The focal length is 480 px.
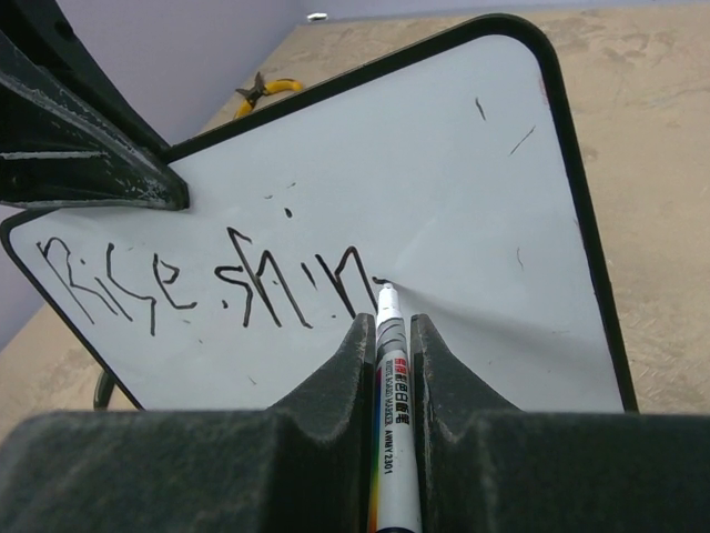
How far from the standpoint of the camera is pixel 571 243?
16.8 cm

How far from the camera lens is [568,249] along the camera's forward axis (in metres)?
0.169

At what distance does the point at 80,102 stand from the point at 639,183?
333 millimetres

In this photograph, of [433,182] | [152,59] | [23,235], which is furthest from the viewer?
[152,59]

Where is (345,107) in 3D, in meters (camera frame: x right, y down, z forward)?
(-0.003, -0.056, 0.172)

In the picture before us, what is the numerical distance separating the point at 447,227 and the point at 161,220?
136 millimetres

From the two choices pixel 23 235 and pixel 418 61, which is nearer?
pixel 418 61

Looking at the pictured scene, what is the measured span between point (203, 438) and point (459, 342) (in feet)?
0.589

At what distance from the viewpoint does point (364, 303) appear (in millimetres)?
215

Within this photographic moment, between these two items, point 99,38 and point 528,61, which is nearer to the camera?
point 528,61

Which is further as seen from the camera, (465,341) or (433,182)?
(465,341)

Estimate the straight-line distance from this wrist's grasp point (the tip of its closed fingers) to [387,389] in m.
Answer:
0.037

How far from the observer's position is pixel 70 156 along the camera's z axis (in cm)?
20.7

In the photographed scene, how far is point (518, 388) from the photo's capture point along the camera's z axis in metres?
0.210

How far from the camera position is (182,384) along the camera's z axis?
11.70 inches

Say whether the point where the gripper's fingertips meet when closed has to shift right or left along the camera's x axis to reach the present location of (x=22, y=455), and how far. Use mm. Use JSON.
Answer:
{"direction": "left", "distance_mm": 35}

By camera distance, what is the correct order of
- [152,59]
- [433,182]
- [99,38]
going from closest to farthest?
[433,182] < [99,38] < [152,59]

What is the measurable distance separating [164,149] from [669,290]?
28.5 centimetres

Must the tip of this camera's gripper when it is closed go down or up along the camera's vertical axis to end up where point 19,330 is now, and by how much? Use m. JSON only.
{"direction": "down", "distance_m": 0.062}

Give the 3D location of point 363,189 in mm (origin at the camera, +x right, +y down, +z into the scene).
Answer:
(4, -29, 186)

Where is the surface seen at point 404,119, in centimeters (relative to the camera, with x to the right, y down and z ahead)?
(1.7, -5.1, 16.7)

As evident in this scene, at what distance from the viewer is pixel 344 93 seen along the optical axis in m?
0.170

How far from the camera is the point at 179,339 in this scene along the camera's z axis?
276 mm

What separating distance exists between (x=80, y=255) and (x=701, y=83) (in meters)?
0.437

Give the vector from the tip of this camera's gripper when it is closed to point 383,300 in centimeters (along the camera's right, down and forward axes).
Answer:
(-0.2, -1.6, 2.9)

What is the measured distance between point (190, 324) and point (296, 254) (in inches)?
3.50

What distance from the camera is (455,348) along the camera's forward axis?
209mm
